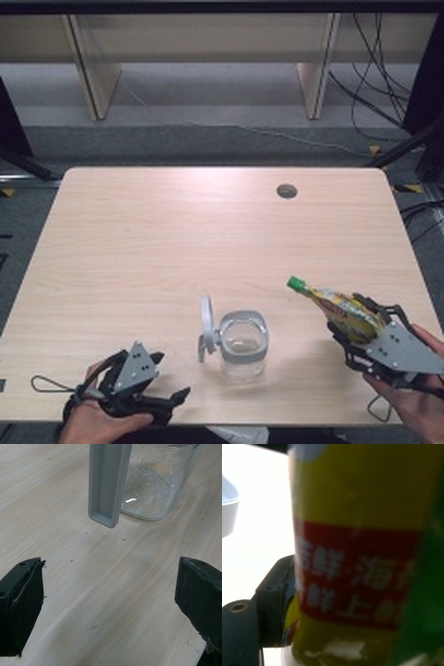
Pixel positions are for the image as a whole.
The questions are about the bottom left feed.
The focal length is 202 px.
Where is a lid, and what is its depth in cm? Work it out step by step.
Location: (108, 483)
Edge pixels: (89, 484), (124, 486)
Size in the image = sqrt((124 - 89)**2 + (486 - 484)**2) = 35 px
Actual size ~ 2.2 cm
Distance from the camera = focal length * actual size / size in the image = 202 * 2.2 / 35 = 12.7 cm
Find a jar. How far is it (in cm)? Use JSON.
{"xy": [155, 483], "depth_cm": 19.3}
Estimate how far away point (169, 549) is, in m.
0.160
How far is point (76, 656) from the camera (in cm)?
11.8
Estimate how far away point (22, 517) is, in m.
0.178
